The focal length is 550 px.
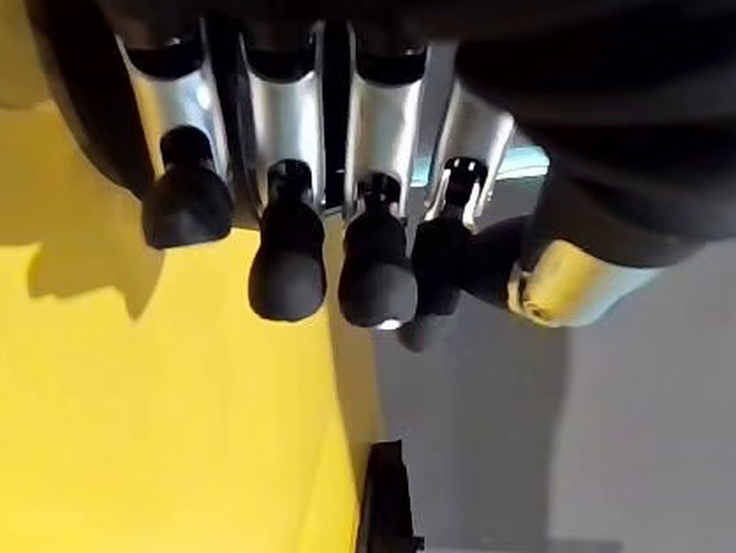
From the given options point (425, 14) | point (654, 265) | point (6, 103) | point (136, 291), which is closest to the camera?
point (425, 14)

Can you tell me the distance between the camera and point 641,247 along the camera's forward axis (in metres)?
0.080

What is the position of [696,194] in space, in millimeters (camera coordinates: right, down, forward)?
(36, -9, 65)

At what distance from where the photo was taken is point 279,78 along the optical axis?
95mm

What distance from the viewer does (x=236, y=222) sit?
125mm

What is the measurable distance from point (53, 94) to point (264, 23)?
53 mm

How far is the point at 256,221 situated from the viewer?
123mm

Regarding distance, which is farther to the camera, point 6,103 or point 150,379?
point 150,379

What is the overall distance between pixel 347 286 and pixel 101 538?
8.5cm

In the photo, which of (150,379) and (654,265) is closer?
(654,265)

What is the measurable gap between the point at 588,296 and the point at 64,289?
0.337 feet

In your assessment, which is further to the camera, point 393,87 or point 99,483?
point 99,483

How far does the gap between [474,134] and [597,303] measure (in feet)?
0.132

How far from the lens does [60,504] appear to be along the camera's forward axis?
0.109 metres

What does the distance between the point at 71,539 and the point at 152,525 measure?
1.30 inches

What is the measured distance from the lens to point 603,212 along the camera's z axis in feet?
0.249

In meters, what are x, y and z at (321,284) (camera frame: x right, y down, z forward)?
(-0.009, 0.002, 0.110)

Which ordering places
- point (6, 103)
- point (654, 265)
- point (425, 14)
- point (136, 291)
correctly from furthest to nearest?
1. point (136, 291)
2. point (6, 103)
3. point (654, 265)
4. point (425, 14)

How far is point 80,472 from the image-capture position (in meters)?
0.115

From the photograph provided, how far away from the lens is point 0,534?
0.307 ft

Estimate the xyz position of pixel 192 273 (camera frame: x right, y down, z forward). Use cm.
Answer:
(-5.5, -0.1, 17.2)

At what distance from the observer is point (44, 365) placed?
0.107 m

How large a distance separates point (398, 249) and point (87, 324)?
0.072 meters
